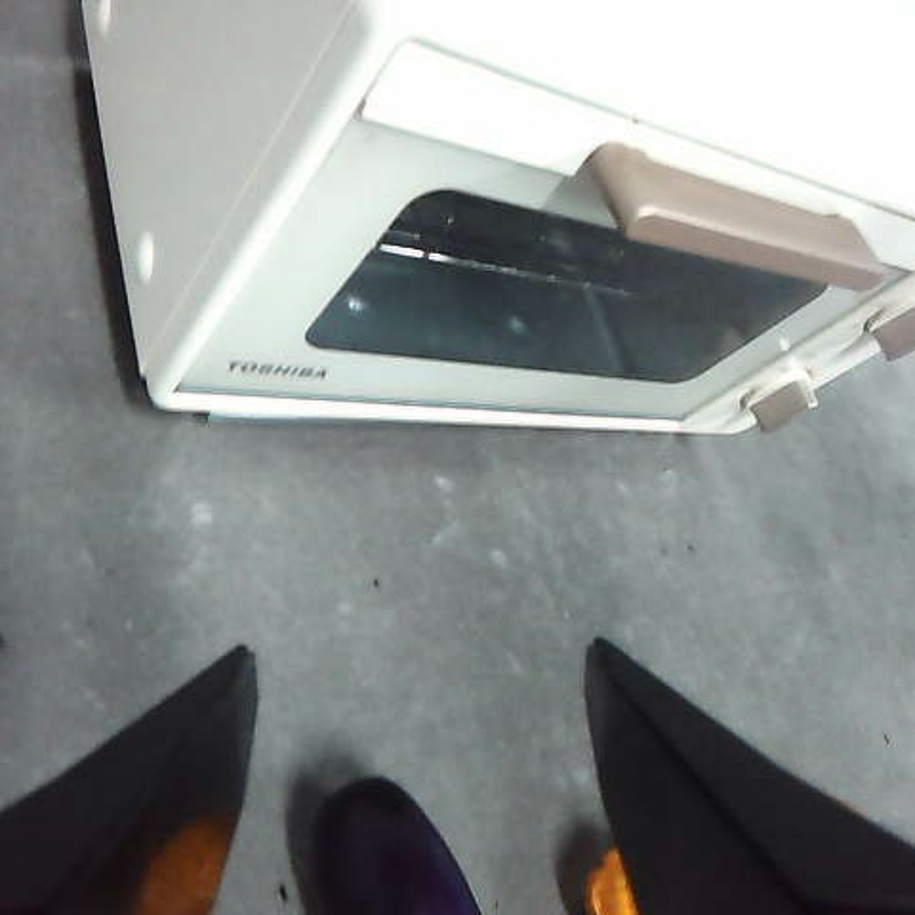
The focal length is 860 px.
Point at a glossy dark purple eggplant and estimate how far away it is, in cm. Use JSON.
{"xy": [382, 862], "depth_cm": 27.9}
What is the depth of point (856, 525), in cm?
62.4
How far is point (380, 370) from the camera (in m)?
0.348
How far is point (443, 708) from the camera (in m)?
0.363
